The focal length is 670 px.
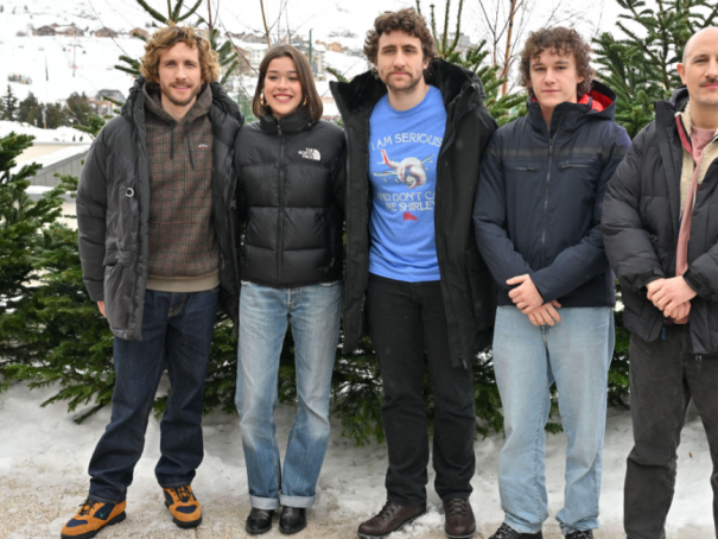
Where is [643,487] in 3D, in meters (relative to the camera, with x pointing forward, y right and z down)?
(2.82, 1.23, 0.94)

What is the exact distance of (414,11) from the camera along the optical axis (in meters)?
3.22

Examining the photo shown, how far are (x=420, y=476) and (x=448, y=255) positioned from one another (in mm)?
1225

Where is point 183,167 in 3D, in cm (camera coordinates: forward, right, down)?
(346, -89, -52)

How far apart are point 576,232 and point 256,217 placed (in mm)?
1556

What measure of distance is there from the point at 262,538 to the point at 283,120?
84.2 inches

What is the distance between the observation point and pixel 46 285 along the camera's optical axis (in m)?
4.62

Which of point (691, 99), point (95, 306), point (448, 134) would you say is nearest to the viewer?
point (691, 99)

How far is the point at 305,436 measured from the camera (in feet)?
11.6

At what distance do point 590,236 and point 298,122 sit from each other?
1535mm

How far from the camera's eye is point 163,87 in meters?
3.45

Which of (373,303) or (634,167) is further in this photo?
(373,303)

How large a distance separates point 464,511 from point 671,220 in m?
1.79

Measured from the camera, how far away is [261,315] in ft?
11.2

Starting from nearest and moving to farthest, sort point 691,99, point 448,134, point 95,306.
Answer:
point 691,99 < point 448,134 < point 95,306

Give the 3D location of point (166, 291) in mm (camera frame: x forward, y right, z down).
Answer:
(3504, -987, 113)

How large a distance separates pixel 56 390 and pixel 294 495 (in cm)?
234

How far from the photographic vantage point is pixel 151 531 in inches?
140

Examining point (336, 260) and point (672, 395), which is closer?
point (672, 395)

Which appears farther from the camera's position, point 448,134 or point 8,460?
point 8,460

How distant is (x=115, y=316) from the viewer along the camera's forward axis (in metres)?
3.36

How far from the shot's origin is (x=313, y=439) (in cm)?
353

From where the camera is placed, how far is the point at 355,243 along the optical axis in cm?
331
